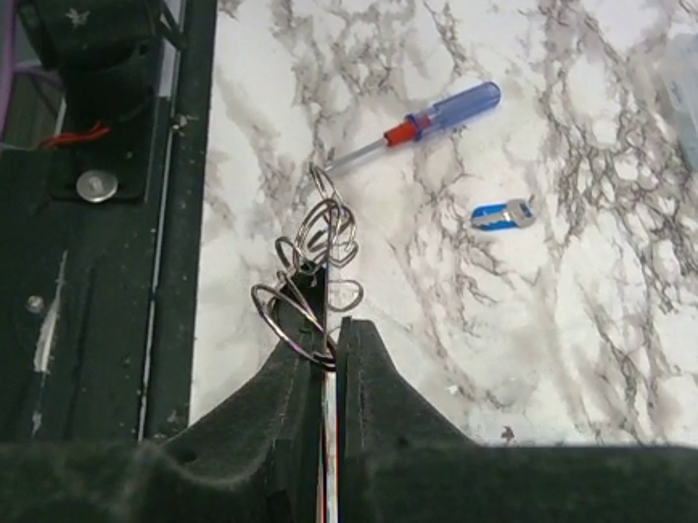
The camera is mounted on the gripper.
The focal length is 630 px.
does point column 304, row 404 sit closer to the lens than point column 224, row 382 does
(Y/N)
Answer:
Y.
